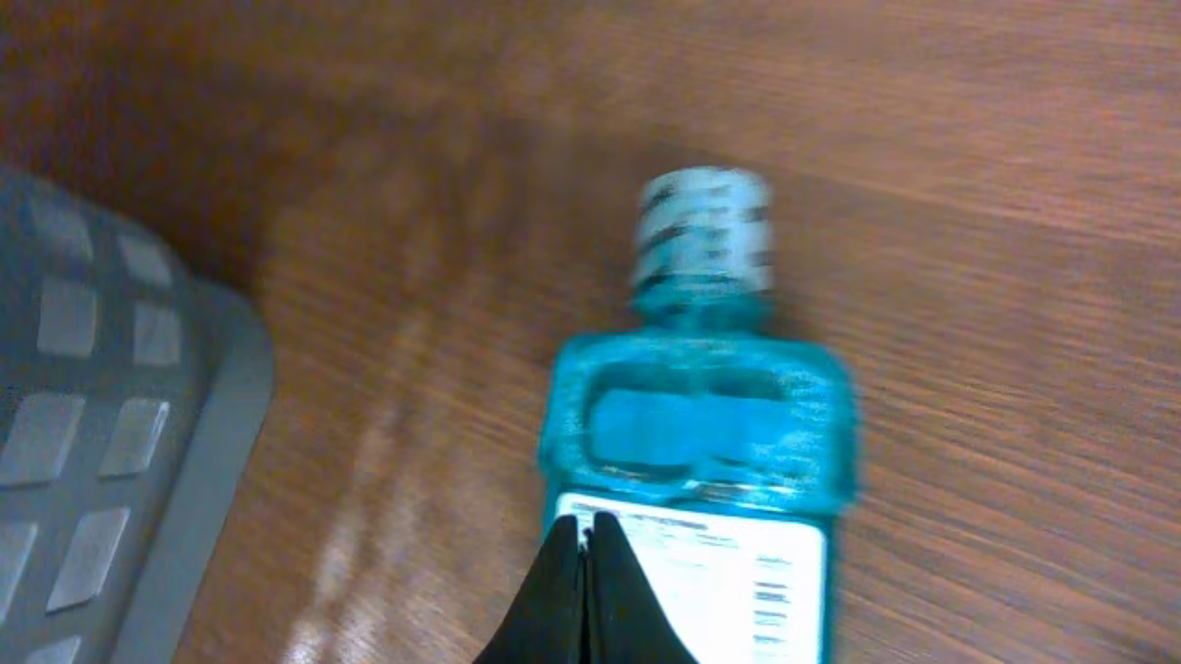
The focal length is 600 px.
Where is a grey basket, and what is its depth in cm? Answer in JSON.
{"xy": [137, 369], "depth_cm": 15.9}
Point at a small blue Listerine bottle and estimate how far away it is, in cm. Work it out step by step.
Position in the image: (698, 432)
Endpoints: (551, 391), (854, 435)
Size in the image = sqrt((854 - 551)^2 + (435 - 391)^2) = 306 px
True size: about 6.8 cm
Depth = focal length * true size / size in the image = 600 * 6.8 / 306 = 13.3 cm
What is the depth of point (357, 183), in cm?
22.3
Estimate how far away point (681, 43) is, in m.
0.190
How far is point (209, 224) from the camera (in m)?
0.246
